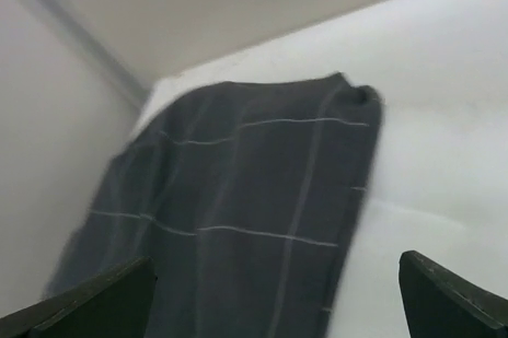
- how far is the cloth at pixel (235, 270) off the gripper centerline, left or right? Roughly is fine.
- Roughly 4 centimetres left for the cloth at pixel (235, 270).
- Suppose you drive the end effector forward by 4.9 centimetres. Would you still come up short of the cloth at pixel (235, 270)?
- Yes
